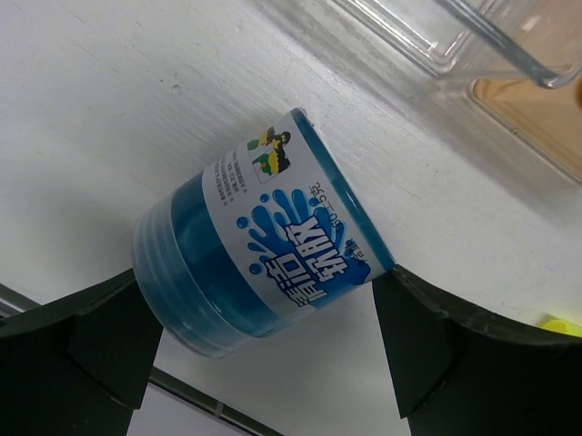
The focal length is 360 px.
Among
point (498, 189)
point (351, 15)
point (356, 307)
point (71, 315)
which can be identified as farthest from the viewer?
point (356, 307)

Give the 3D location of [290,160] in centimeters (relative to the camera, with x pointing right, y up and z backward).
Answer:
(0.2, 1.6, -9.4)

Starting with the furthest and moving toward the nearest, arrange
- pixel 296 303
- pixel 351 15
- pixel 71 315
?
1. pixel 351 15
2. pixel 296 303
3. pixel 71 315

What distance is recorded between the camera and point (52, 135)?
0.505 feet

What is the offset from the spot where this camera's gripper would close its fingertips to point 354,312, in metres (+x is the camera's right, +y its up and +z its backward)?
(0.041, -0.029, -0.031)

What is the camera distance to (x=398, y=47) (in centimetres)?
13.9

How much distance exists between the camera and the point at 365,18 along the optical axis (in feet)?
0.45

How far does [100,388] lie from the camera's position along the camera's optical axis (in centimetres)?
9.3

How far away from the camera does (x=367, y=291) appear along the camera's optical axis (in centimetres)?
17.6

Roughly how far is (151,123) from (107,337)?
9.2 centimetres

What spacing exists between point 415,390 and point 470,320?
3.2 cm

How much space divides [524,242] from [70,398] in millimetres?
185

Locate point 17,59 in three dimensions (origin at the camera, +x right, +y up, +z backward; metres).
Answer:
(-0.108, 0.066, -0.144)

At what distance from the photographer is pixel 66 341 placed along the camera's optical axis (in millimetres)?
79

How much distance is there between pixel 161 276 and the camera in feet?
0.34

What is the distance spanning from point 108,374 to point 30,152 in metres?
0.11

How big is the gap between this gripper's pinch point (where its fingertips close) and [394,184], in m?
0.06

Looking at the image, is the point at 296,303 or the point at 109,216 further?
the point at 109,216

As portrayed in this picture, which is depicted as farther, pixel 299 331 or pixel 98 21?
pixel 299 331

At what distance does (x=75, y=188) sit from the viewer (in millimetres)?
161

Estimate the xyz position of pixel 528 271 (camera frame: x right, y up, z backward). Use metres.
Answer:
(0.118, -0.024, -0.171)

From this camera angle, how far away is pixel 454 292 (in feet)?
0.58

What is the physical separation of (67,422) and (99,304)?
27 mm

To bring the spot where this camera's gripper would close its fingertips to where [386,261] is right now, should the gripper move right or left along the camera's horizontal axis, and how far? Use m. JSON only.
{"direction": "right", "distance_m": 0.034}

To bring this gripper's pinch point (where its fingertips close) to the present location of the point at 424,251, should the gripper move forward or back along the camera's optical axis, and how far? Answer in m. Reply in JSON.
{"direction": "forward", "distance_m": 0.019}

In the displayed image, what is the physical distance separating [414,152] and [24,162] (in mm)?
172

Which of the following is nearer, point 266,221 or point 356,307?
point 266,221
